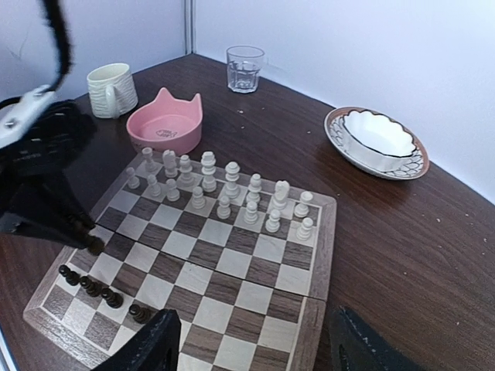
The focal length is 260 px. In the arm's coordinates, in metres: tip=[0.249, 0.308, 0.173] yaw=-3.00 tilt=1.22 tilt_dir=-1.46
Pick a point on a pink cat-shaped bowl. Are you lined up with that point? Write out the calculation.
Pink cat-shaped bowl: at (165, 124)
Spot straight below the gripper: (244, 363)
Error right in the picture ≈ -0.146 m
Error up in the picture ≈ 0.366 m
Picture right, in the arm's axes = (cos(yaw), sin(yaw)) = (cos(-3.00), sin(-3.00)) = (-0.990, -0.141)
Picture up, in the arm's axes = (-sin(yaw), cos(yaw)) = (0.141, -0.990)
Move = error right × picture right + error up × picture up = -0.146 × (-0.990, -0.141) + 0.366 × (0.141, -0.990) = (0.196, -0.342) m
Goal = tip + move = (0.249, 0.308) + (0.196, -0.342) = (0.445, -0.034) m
Length of the move = √(0.196² + (-0.342)²) = 0.394 m
Lined up (within 0.02 m)? 0.394 ≥ 0.02, so no
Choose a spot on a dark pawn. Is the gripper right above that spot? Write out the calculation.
Dark pawn: at (112, 297)
Spot straight below the gripper: (244, 363)
Error right in the picture ≈ -0.120 m
Error up in the picture ≈ 0.043 m
Picture right, in the arm's axes = (cos(yaw), sin(yaw)) = (cos(-3.00), sin(-3.00)) = (-0.990, -0.141)
Picture up, in the arm's axes = (-sin(yaw), cos(yaw)) = (0.141, -0.990)
Move = error right × picture right + error up × picture up = -0.120 × (-0.990, -0.141) + 0.043 × (0.141, -0.990) = (0.125, -0.026) m
Goal = tip + move = (0.249, 0.308) + (0.125, -0.026) = (0.374, 0.282) m
Length of the move = √(0.125² + (-0.026)²) = 0.128 m
Lined up (within 0.02 m)? 0.128 ≥ 0.02, so no
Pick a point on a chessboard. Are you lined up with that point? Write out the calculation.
Chessboard: at (244, 286)
Spot straight below the gripper: (244, 363)
Error right in the picture ≈ -0.001 m
Error up in the picture ≈ 0.076 m
Picture right, in the arm's axes = (cos(yaw), sin(yaw)) = (cos(-3.00), sin(-3.00)) = (-0.990, -0.141)
Picture up, in the arm's axes = (-sin(yaw), cos(yaw)) = (0.141, -0.990)
Move = error right × picture right + error up × picture up = -0.001 × (-0.990, -0.141) + 0.076 × (0.141, -0.990) = (0.012, -0.075) m
Goal = tip + move = (0.249, 0.308) + (0.012, -0.075) = (0.261, 0.233) m
Length of the move = √(0.012² + (-0.075)²) = 0.076 m
Lined up (within 0.02 m)? 0.076 ≥ 0.02, so no
